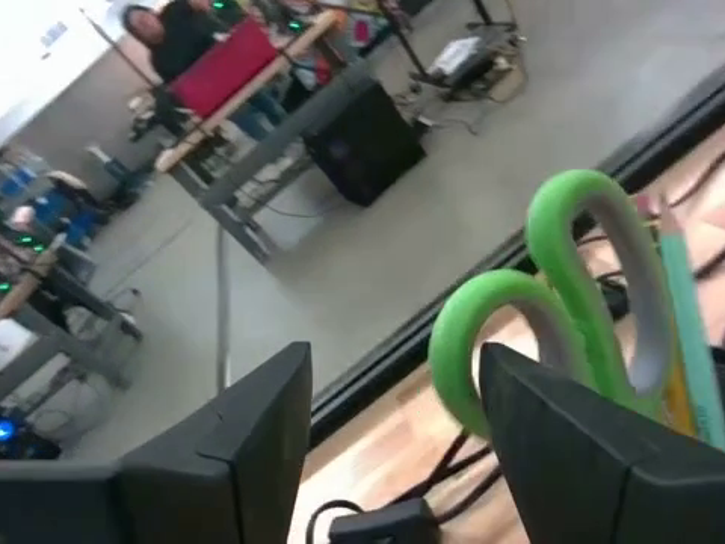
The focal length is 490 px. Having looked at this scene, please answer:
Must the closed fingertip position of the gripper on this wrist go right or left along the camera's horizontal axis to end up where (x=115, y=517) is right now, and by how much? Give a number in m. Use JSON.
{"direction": "left", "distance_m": 0.026}

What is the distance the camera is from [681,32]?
2.01 metres

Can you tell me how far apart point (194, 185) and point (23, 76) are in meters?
1.88

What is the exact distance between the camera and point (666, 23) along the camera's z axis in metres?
2.13

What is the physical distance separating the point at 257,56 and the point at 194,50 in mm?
567

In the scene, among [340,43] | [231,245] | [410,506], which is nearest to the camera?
[410,506]

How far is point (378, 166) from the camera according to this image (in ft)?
8.48

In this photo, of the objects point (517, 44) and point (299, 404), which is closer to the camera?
point (299, 404)

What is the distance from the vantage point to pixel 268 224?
3442mm

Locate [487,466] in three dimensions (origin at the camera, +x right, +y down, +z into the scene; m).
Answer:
(0.070, 0.110, 0.277)

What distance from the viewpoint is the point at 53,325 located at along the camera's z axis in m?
2.88

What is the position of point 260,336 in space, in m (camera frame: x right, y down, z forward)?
(-0.509, 0.320, 2.427)

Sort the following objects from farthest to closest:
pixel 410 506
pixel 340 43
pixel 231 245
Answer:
1. pixel 231 245
2. pixel 340 43
3. pixel 410 506

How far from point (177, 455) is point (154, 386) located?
3024 millimetres

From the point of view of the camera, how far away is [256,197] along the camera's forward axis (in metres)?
3.12

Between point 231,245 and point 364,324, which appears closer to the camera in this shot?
point 364,324

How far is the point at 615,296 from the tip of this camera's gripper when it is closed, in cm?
22.9

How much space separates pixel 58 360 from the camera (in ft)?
10.41

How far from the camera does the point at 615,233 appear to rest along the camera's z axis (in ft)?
0.38

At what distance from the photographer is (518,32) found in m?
3.06

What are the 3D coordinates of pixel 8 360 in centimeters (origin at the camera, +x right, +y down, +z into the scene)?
(-219.7, 54.8, 295.0)

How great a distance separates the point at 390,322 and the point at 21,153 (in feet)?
11.28

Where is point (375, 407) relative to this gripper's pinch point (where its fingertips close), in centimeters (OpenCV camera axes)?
(0.2, 8.1, 25.5)

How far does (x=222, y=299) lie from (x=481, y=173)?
1.73m

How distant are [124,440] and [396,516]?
2.72 m

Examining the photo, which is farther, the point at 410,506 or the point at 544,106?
the point at 544,106

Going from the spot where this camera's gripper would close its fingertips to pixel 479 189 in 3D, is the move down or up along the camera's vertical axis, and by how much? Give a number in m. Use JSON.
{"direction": "up", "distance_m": 0.377}
